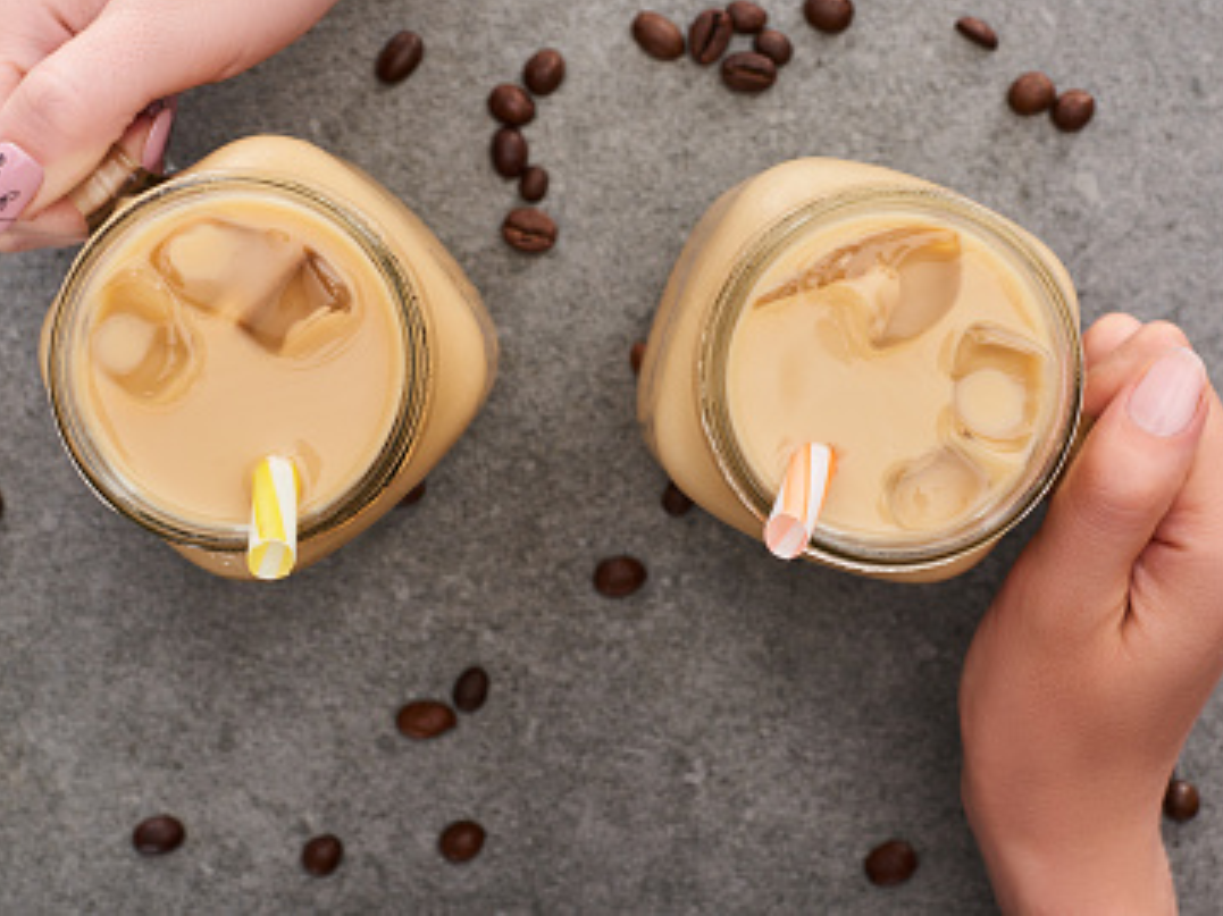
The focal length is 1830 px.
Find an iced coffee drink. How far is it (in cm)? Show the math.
Pixel: (264, 352)
Endpoints: (52, 400), (478, 301)
Size in the image = √((478 − 52)² + (400 − 301)²) = 437 px
Physical size ≈ 8.4 cm
Depth = focal length × physical size / size in the image = 1830 × 8.4 / 437 = 35.2 cm
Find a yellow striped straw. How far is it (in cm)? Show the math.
Pixel: (274, 519)
Endpoints: (267, 577), (277, 458)
Size in the image = √((277 − 267)² + (577 − 458)²) = 119 px
Physical size ≈ 2.2 cm
Depth = focal length × physical size / size in the image = 1830 × 2.2 / 119 = 33.8 cm
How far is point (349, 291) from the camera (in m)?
0.351
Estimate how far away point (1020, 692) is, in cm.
41.2
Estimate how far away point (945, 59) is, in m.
0.456
